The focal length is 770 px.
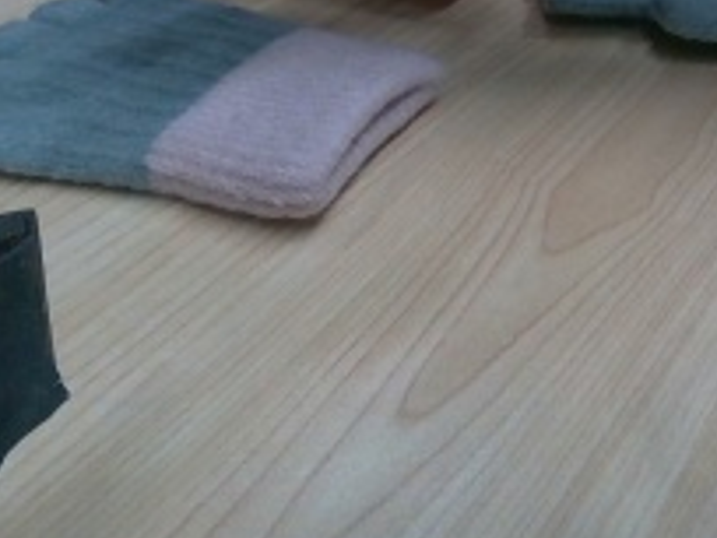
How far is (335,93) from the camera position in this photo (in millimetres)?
214

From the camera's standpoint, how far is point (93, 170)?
207mm

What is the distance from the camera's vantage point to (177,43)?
0.813 feet

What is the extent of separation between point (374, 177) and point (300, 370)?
6.8cm

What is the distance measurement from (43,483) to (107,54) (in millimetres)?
152

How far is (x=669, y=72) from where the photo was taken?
24.3 centimetres

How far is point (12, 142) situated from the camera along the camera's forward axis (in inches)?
8.44

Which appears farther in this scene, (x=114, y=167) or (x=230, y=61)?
(x=230, y=61)

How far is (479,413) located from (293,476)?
0.126 feet

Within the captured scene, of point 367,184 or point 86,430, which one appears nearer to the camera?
point 86,430

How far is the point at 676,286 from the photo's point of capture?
175 millimetres

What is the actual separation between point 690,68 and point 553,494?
164 millimetres

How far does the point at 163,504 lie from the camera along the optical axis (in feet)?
0.464

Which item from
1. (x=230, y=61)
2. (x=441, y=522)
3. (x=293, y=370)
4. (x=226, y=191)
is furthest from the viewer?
(x=230, y=61)

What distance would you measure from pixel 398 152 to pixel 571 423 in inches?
3.78

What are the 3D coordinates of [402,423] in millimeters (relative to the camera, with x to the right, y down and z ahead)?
(9, 30, 152)

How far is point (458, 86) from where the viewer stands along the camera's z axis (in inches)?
9.50

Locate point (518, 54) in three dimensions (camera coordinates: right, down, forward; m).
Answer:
(0.054, -0.072, 0.254)

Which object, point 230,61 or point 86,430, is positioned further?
point 230,61

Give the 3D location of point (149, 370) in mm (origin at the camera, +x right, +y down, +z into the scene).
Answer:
(-45, 22, 164)

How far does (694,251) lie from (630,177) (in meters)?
0.030

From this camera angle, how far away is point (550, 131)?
22.1cm

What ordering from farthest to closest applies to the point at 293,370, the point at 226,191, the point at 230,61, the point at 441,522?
1. the point at 230,61
2. the point at 226,191
3. the point at 293,370
4. the point at 441,522
